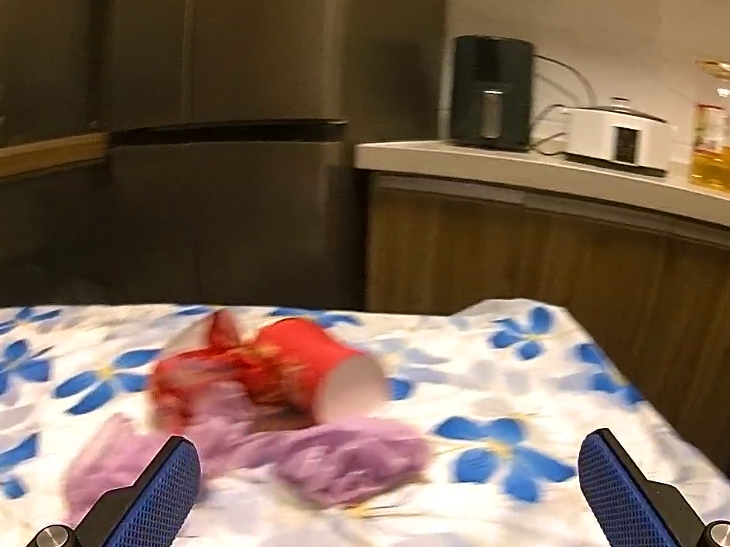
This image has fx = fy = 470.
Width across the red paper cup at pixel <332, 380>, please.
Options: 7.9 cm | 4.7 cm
4.7 cm
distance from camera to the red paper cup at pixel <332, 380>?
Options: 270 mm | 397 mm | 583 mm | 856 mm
270 mm
